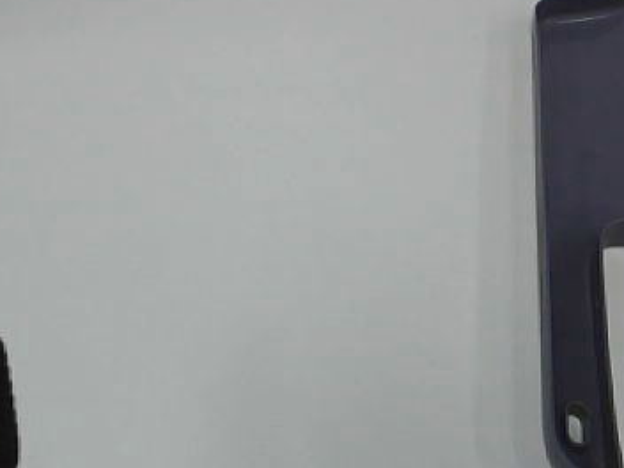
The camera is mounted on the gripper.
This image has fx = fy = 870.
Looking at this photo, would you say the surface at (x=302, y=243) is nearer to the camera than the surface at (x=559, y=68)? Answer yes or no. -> yes
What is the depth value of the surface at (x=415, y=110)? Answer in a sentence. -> The camera's distance to the surface at (x=415, y=110) comes out to 532 millimeters.
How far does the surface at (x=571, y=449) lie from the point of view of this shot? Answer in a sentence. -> The distance between the lens and the surface at (x=571, y=449) is 386 millimeters.
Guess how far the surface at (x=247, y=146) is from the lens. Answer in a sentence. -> The camera's distance to the surface at (x=247, y=146) comes out to 518 millimeters.
